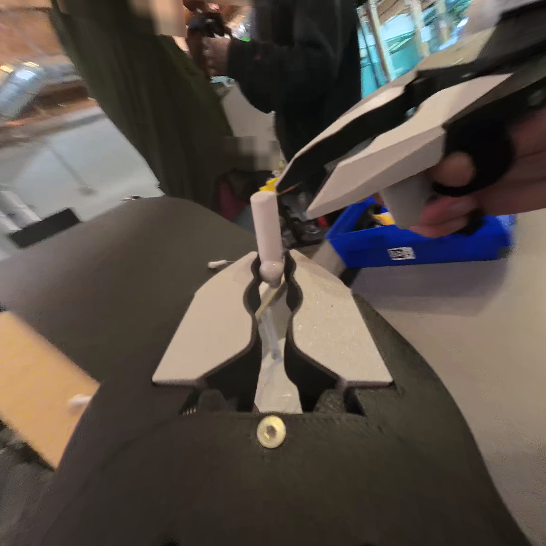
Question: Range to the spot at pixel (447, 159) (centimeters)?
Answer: I'd say 11.0 cm.

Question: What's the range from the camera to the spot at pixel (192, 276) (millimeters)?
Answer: Roughly 320 mm from the viewpoint.

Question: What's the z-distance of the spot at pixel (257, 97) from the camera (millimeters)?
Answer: I'd estimate 777 mm.

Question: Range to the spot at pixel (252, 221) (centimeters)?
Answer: Approximately 99.4 cm.

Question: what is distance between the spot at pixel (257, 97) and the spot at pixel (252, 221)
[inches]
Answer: Around 17.0 in, point to point.

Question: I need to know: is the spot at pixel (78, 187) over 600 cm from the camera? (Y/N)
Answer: N

